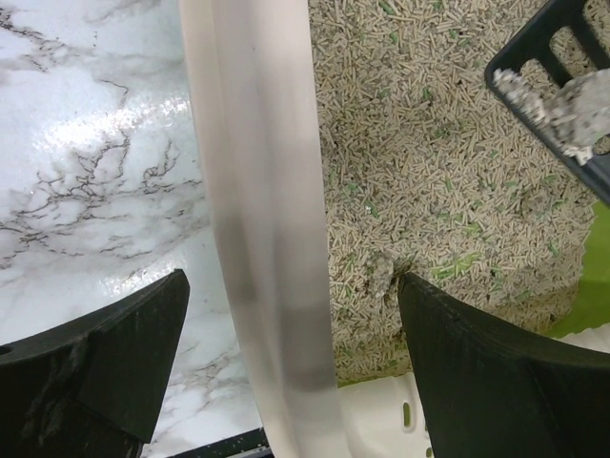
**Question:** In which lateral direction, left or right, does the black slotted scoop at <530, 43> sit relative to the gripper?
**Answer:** right

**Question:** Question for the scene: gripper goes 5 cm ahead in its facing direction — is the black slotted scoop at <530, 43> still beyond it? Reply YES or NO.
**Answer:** NO

